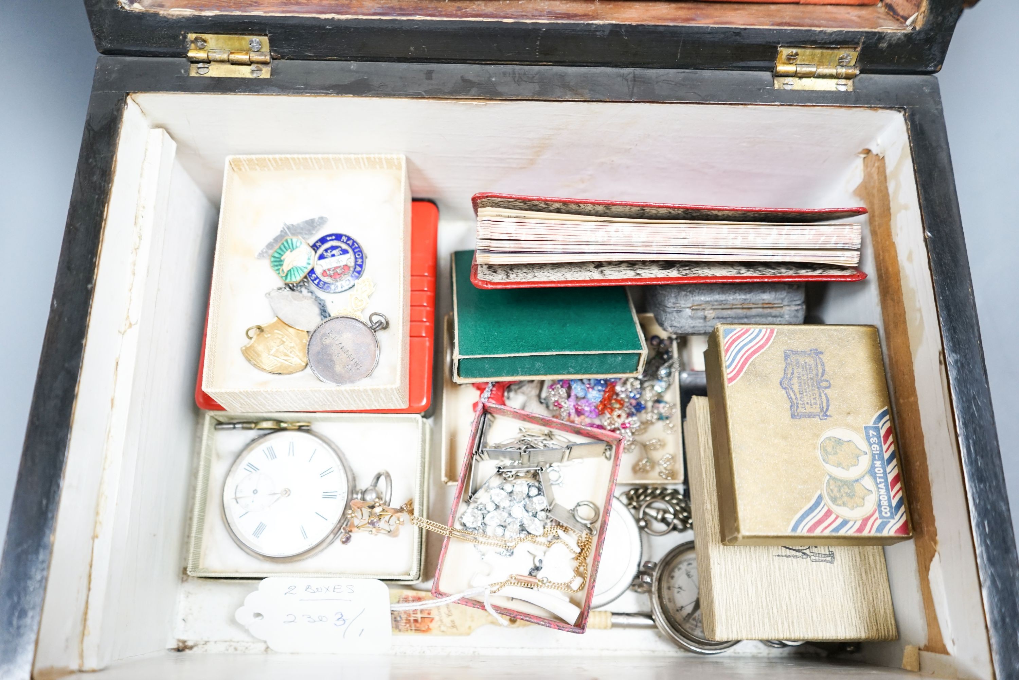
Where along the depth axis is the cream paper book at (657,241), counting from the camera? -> 26.6cm
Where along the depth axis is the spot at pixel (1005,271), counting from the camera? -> 34.0cm
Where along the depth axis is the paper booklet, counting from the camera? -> 26.6cm
